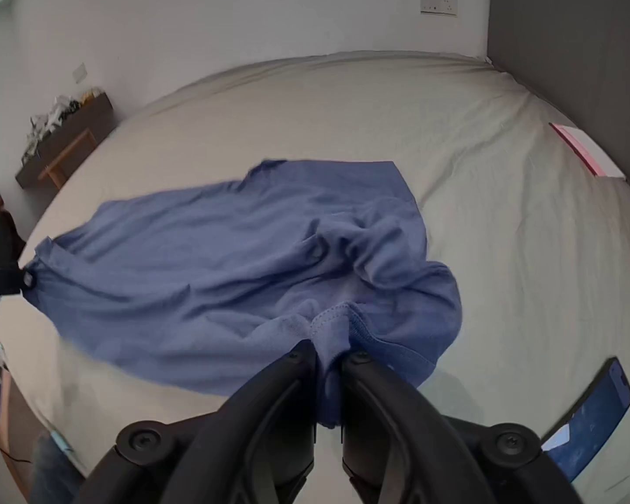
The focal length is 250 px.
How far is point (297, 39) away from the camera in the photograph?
2.837 feet

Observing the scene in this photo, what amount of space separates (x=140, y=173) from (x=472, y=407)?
30.01 inches

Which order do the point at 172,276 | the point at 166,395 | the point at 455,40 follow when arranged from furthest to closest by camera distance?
the point at 455,40, the point at 172,276, the point at 166,395

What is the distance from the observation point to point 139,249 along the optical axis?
13.21 inches

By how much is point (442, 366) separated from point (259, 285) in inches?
7.68

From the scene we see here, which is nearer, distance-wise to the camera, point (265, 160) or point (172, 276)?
point (172, 276)

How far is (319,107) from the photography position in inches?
20.29

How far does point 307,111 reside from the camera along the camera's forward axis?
0.510 metres

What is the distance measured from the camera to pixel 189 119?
677mm

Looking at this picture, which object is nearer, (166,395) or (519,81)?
(166,395)

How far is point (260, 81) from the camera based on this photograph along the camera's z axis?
0.770 metres

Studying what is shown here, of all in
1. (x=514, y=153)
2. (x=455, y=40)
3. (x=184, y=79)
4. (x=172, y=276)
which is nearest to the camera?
(x=172, y=276)

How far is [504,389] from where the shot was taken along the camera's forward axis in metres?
0.158

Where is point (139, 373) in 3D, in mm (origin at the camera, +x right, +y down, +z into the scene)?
(-208, 144, 224)

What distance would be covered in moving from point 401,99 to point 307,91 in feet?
0.882

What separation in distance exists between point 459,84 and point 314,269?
721 millimetres

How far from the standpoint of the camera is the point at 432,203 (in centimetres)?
29.1

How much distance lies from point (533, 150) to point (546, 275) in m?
0.292

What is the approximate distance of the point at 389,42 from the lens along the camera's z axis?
0.821 meters

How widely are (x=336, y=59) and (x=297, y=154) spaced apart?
73.3 cm

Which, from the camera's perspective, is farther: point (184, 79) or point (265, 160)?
point (184, 79)

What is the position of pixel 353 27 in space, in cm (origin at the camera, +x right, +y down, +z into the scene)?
(15.4, -99.3, 79.0)

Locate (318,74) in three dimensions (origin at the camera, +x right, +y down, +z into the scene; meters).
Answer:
(0.005, -0.600, 0.698)
